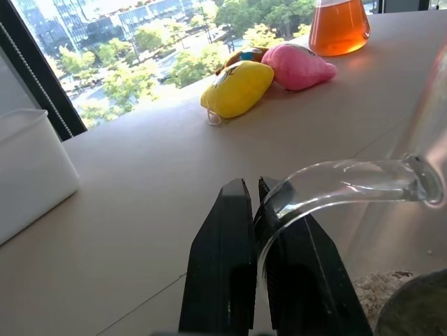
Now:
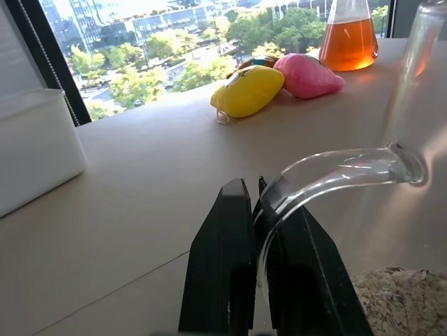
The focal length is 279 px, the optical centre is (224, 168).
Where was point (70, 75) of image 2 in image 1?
[57, 83]
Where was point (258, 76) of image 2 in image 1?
[246, 73]
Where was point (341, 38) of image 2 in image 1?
[330, 22]
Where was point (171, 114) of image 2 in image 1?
[162, 116]
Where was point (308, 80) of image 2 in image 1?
[298, 72]
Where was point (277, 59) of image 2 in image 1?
[266, 50]
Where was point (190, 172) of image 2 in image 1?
[183, 183]
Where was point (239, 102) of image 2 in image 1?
[228, 102]
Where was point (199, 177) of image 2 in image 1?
[192, 188]
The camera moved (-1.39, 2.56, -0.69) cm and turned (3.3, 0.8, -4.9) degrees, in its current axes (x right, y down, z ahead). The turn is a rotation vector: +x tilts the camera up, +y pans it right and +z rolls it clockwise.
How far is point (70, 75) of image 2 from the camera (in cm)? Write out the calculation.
Same point in image 1: (57, 83)
Lens distortion: small
With the camera's turn undone = (57, 83) rotated by (-3.3, -0.8, 4.9) degrees = (62, 86)
Disparity in y = 86 − 75 = 11 px
Pixels from centre = 86 − 168 = -82 px
Depth = (focal length × move down − pixels from centre × move ahead) ÷ disparity = (279 × 2.56 − (-82) × (-0.69)) ÷ 11 = (714.24 − 56.58) ÷ 11 = 657.66 ÷ 11 = 59.8 cm
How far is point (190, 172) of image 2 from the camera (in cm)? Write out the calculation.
Same point in image 1: (183, 183)
Lens distortion: small
With the camera's turn undone = (183, 183) rotated by (-3.3, -0.8, 4.9) degrees = (177, 195)
Disparity in y = 195 − 172 = 23 px
Pixels from centre = 195 − 168 = 27 px
Depth = (focal length × move down − pixels from centre × move ahead) ÷ disparity = (279 × 2.56 − 27 × (-0.69)) ÷ 23 = (714.24 − (-18.63)) ÷ 23 = 732.87 ÷ 23 = 31.9 cm
